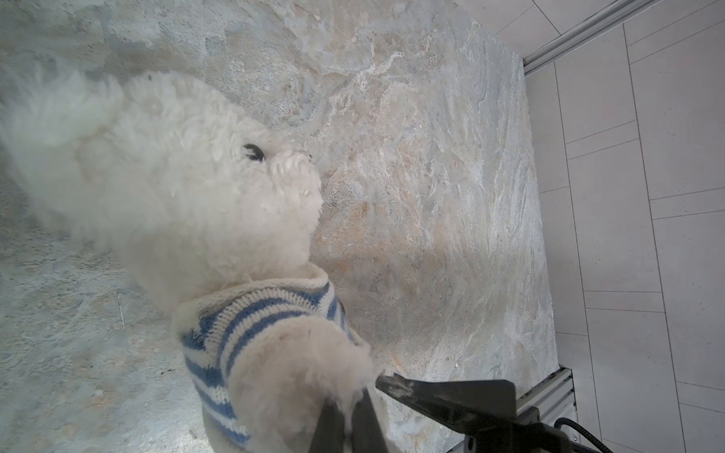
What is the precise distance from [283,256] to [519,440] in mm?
176

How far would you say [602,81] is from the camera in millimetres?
657

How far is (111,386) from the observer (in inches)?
6.65

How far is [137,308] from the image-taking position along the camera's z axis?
7.28 inches

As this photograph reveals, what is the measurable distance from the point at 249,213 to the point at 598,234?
78.4cm

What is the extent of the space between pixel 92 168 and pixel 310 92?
247mm

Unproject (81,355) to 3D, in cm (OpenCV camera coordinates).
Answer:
(-19.0, 8.1, 16.3)

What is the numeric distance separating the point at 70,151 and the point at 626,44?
36.03 inches

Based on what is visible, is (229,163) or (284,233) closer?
(229,163)

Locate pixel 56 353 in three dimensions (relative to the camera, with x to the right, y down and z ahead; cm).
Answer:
(-20.0, 7.7, 15.6)

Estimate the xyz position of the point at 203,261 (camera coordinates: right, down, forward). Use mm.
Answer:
(-72, 15, 116)

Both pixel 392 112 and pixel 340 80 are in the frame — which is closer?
pixel 340 80

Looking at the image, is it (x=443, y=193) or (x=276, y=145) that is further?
(x=443, y=193)

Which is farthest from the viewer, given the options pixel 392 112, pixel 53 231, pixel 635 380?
pixel 635 380

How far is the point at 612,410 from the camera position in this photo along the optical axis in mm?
603

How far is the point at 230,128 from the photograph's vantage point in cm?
12.6

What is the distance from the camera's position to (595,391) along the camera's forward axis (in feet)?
2.054

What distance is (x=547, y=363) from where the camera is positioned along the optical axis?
600 mm

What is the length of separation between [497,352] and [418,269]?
0.799 ft

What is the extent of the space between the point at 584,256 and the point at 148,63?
0.846 metres

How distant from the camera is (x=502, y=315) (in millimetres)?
506

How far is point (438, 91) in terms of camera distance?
18.62 inches

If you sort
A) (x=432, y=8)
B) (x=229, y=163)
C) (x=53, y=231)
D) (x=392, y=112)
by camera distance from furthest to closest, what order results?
1. (x=432, y=8)
2. (x=392, y=112)
3. (x=53, y=231)
4. (x=229, y=163)
